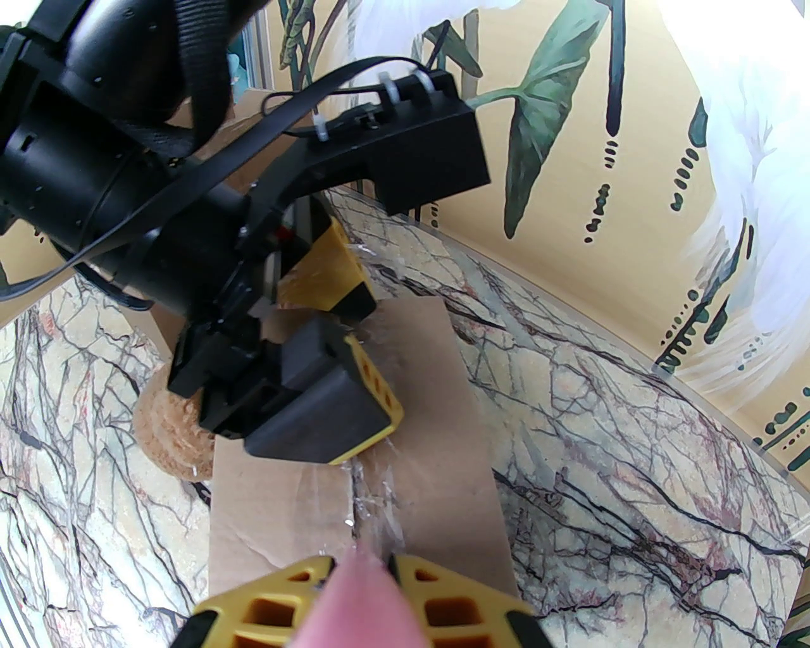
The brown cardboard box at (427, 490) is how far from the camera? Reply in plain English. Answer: About 17.7 centimetres.
